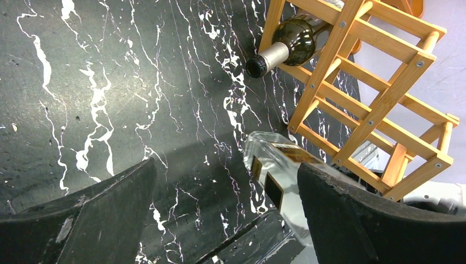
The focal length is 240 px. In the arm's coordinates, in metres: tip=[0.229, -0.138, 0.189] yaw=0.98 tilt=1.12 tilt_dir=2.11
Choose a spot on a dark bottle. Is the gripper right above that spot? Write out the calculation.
Dark bottle: pixel (299, 41)
Spot straight below the gripper: (128, 156)
Offset right in the picture ~ 0.203 m
Offset up in the picture ~ 0.168 m
Picture right, in the arm's axes = (cos(yaw), sin(yaw)) = (cos(0.98), sin(0.98)) = (0.557, 0.830)
Picture up, in the arm's axes = (-sin(yaw), cos(yaw)) = (-0.830, 0.557)
Move = offset right * picture right + offset up * picture up = 0.203 * (0.557, 0.830) + 0.168 * (-0.830, 0.557) = (-0.026, 0.262) m
Goal = tip + move = (0.229, -0.138) + (-0.026, 0.262) = (0.203, 0.124) m
Distance to move = sqrt((-0.026)**2 + 0.262**2) = 0.263 m
Lined up (within 0.02 m)? 0.263 >= 0.02, so no
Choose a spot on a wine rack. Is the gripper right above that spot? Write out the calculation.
Wine rack: pixel (379, 110)
Spot straight below the gripper: (128, 156)
Offset right in the picture ~ 0.288 m
Offset up in the picture ~ 0.067 m
Picture right, in the arm's axes = (cos(yaw), sin(yaw)) = (cos(0.98), sin(0.98)) = (0.557, 0.830)
Picture up, in the arm's axes = (-sin(yaw), cos(yaw)) = (-0.830, 0.557)
Move = offset right * picture right + offset up * picture up = 0.288 * (0.557, 0.830) + 0.067 * (-0.830, 0.557) = (0.105, 0.276) m
Goal = tip + move = (0.229, -0.138) + (0.105, 0.276) = (0.334, 0.138) m
Distance to move = sqrt(0.105**2 + 0.276**2) = 0.295 m
Lined up (within 0.02 m)? 0.295 >= 0.02, so no
